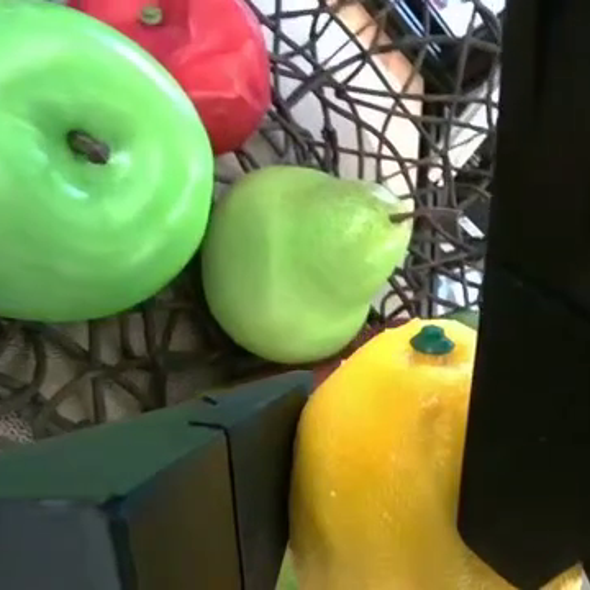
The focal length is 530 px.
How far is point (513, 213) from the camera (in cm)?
5.2
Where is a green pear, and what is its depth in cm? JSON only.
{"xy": [300, 263], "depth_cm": 16.4}
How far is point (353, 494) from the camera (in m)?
0.08
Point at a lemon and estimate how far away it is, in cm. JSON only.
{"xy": [374, 461], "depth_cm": 7.7}
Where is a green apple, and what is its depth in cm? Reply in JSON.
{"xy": [30, 156], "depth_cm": 10.7}
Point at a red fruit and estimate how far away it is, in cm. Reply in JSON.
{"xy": [194, 59], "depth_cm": 16.1}
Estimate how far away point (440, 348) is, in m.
0.09
